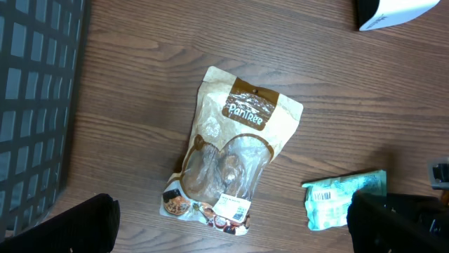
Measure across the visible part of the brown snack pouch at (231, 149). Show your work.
Real span: about 21.6 cm
Opposite edges: (202, 222), (256, 87)
Span in the image = sqrt((256 - 202)^2 + (222 - 87)^2) = 145 px
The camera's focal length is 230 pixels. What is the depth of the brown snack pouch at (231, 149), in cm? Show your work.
Depth = focal length * real span / span in the image = 230 * 21.6 / 145 = 34.3 cm
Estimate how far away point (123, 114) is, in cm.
33.8
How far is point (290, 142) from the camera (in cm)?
36.1
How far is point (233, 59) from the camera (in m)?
0.342
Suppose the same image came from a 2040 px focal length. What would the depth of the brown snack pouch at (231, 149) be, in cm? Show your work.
Depth = focal length * real span / span in the image = 2040 * 21.6 / 145 = 303.9 cm
